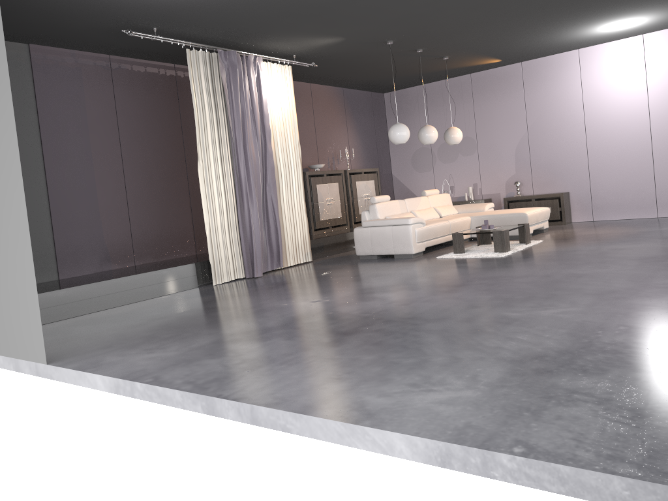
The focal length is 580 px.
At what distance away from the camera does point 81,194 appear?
693 cm

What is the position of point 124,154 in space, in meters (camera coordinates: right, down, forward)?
(-2.69, -0.86, 7.42)

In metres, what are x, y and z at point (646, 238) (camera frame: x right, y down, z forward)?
(3.84, 0.20, 7.10)

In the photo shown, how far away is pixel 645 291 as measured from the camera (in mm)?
4165

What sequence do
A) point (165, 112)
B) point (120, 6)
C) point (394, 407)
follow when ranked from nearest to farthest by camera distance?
1. point (394, 407)
2. point (120, 6)
3. point (165, 112)

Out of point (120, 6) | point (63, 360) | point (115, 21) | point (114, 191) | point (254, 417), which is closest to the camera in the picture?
point (254, 417)

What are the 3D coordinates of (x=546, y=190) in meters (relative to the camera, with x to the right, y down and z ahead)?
(3.88, -0.58, 10.57)

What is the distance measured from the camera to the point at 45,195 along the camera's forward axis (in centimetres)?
661

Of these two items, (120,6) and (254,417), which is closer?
(254,417)

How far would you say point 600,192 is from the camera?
1001cm

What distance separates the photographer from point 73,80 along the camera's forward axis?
6.93 m

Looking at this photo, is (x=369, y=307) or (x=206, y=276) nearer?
(x=369, y=307)

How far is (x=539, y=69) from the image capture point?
10.4m

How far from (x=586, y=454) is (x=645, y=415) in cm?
41

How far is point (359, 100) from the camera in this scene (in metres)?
11.7

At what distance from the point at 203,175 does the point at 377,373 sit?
4.58 m

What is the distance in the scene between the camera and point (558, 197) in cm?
1035

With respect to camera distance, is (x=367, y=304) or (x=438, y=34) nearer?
(x=367, y=304)

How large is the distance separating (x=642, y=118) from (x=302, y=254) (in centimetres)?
608

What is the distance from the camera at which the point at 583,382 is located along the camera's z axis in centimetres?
252

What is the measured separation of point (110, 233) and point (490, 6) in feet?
17.8

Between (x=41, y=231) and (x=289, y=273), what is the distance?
2933 millimetres

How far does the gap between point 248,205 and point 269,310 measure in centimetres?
251
